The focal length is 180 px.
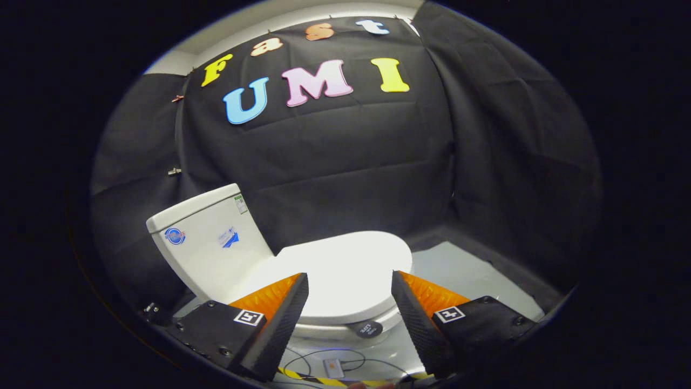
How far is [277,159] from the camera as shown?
86.0 cm

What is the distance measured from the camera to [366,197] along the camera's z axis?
94.1cm

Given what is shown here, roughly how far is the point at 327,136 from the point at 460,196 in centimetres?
86.1

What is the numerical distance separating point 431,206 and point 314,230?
70.7cm

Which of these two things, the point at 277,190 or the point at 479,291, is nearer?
the point at 479,291

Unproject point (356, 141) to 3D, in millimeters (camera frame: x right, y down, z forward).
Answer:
(28, -347, 840)

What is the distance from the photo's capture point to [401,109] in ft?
2.57

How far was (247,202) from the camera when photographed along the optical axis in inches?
36.89

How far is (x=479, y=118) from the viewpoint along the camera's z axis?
0.60m

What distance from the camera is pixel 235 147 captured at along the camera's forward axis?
826 mm

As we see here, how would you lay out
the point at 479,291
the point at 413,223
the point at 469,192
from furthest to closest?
the point at 413,223
the point at 469,192
the point at 479,291

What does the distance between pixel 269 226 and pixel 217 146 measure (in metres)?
0.68

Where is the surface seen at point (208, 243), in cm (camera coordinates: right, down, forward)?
(-36.7, 12.6, 33.7)

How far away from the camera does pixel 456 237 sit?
3.207 feet

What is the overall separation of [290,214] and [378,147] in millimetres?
634

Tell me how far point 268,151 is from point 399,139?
697 mm

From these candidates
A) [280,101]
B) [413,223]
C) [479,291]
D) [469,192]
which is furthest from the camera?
[413,223]

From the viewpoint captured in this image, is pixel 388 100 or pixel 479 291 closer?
pixel 479 291

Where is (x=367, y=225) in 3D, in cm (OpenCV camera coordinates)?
(9.7, 15.3, 100.2)

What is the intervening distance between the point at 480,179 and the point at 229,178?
143.2 centimetres

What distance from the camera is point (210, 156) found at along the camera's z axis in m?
0.83

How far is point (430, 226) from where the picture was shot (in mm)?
1038

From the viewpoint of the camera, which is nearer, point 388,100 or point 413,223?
point 388,100
